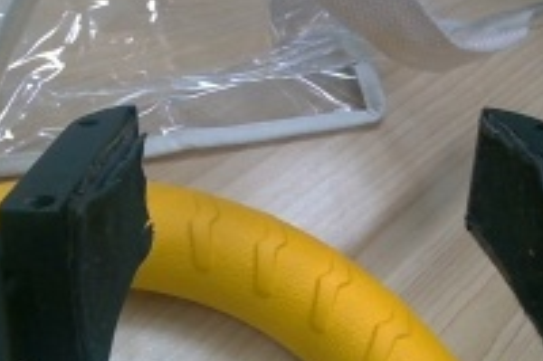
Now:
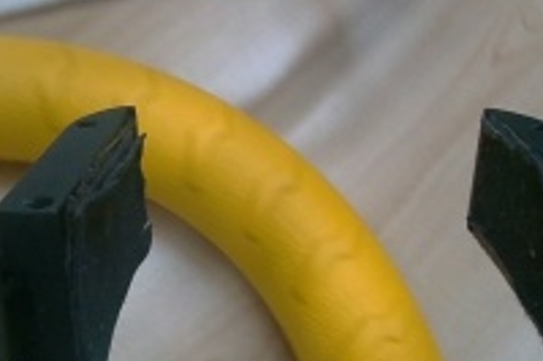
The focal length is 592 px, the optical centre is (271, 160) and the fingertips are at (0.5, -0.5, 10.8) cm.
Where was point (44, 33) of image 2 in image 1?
[168, 177]
